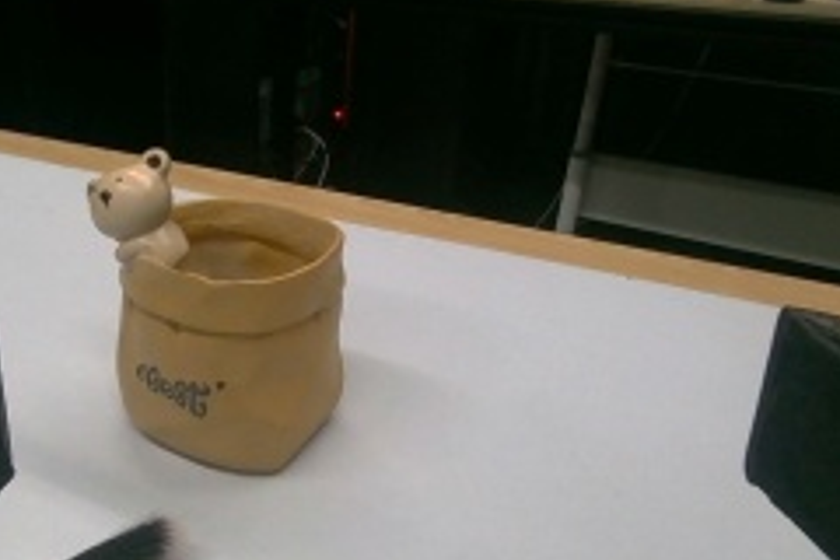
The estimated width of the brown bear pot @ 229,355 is 7.6 cm.
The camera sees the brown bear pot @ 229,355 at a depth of 24.4 cm.
